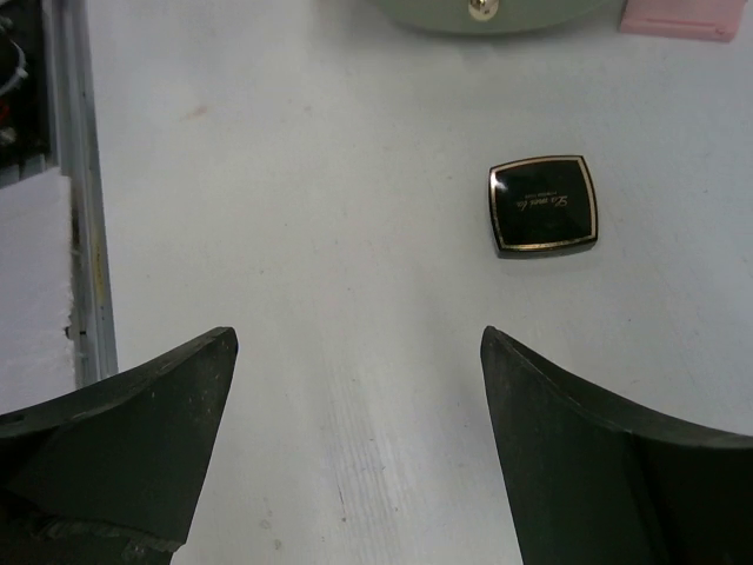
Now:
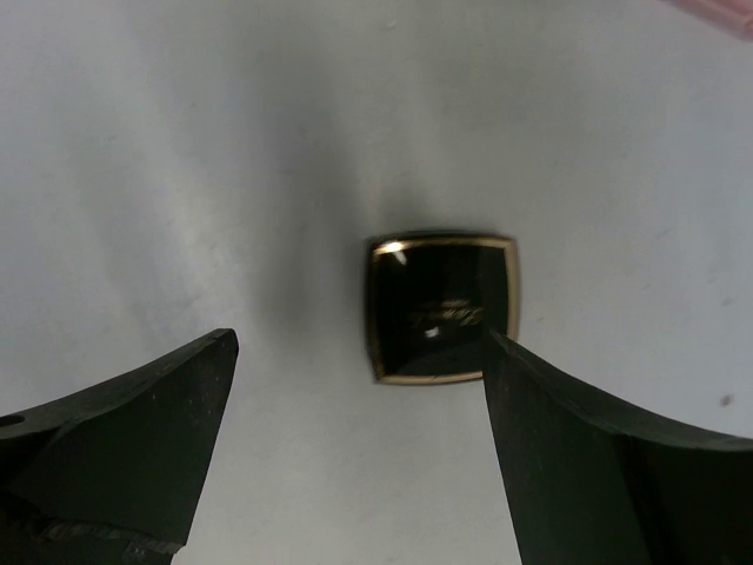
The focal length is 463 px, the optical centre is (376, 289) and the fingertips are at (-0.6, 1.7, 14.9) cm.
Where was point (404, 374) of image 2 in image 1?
[517, 243]
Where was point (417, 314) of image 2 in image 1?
[522, 202]
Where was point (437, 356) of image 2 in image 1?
[539, 229]
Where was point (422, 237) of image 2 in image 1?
[522, 160]
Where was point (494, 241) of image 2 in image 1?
[569, 157]
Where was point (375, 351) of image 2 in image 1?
[497, 228]
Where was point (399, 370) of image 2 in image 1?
[514, 240]
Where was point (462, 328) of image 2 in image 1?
[555, 209]
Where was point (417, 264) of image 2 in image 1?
[520, 174]
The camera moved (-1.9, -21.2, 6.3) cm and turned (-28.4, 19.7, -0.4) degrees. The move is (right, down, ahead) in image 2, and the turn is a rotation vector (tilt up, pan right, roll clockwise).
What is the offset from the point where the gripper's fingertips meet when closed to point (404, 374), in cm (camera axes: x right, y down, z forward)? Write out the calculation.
In image 1: (517, 243)
Lens distortion: small
Without the rotation = (517, 243) rotated by (28.4, -19.7, 0.4) degrees = (362, -16)
Disparity in y = -16 - 374 = -390 px
Pixels from centre = -16 - 289 = -305 px
Depth = (focal length * move down - pixels from centre * move ahead) / disparity = (463 * (-21.2) - (-305) * 6.3) / (-390) = (-9815.6 - (-1921.5)) / (-390) = -7894.1 / (-390) = 20.2 cm
Right of the camera = (x - centre x) * depth / focal length = (404 - 376) * 20.2 / 463 = 1.2 cm
Down from the camera = (y - centre y) * depth / focal length = (374 - 289) * 20.2 / 463 = 3.7 cm
From the fingertips = (right, down, depth) - fingertips = (1.2, 3.7, 20.2) - (-0.6, 1.7, 14.9) = (1.8, 2.0, 5.3) cm
Is that point where the fingertips would close? no
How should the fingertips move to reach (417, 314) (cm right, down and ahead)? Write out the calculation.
In image 1: (522, 202)
Lens distortion: small
Without the rotation = (522, 202) rotated by (28.4, -19.7, 0.4) degrees = (372, -74)
Disparity in y = -74 - 314 = -388 px
Pixels from centre = -74 - 289 = -363 px
Depth = (focal length * move down - pixels from centre * move ahead) / disparity = (463 * (-21.2) - (-363) * 6.3) / (-388) = (-9815.6 - (-2286.9)) / (-388) = -7528.7 / (-388) = 19.4 cm
Right of the camera = (x - centre x) * depth / focal length = (417 - 376) * 19.4 / 463 = 1.7 cm
Down from the camera = (y - centre y) * depth / focal length = (314 - 289) * 19.4 / 463 = 1.0 cm
From the fingertips = (right, down, depth) - fingertips = (1.7, 1.0, 19.4) - (-0.6, 1.7, 14.9) = (2.3, -0.7, 4.5) cm
Is that point where the fingertips would close? no
